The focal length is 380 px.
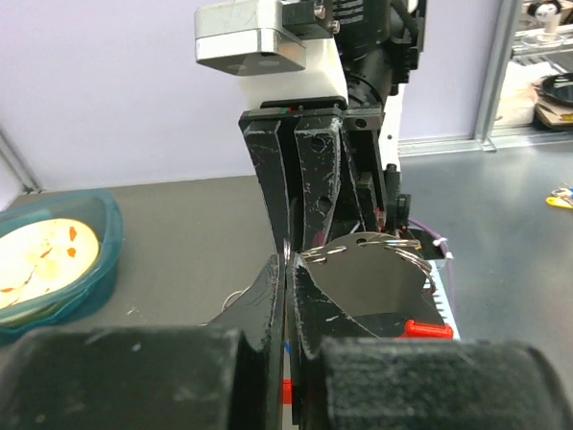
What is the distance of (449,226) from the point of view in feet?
1.924

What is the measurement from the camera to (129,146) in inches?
31.70

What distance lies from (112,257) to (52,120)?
1.417 feet

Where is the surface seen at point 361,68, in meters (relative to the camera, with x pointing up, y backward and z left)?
(0.096, -0.247, -0.049)

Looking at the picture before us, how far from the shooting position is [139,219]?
707 millimetres

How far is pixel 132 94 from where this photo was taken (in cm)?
72.6

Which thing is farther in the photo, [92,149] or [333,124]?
[92,149]

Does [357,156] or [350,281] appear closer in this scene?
[350,281]

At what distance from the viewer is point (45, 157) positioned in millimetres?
843

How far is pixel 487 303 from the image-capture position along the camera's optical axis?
476mm

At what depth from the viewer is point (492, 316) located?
18.13 inches

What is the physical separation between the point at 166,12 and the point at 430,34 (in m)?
0.451

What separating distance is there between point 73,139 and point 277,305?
2.842 ft

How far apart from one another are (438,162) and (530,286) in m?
0.302

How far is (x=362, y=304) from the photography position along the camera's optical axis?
15.3 centimetres

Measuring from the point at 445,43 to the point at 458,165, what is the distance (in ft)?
0.710

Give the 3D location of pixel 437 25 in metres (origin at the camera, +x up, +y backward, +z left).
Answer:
(0.320, -0.629, -0.255)

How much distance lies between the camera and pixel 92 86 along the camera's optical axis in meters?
0.722

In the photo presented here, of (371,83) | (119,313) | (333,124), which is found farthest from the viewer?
(119,313)

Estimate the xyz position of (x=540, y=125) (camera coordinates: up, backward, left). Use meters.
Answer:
(0.184, -0.763, -0.521)

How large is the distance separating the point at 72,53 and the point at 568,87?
3.200 ft

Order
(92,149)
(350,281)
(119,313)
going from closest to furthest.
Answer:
(350,281) < (119,313) < (92,149)

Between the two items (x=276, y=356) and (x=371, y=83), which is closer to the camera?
(x=276, y=356)
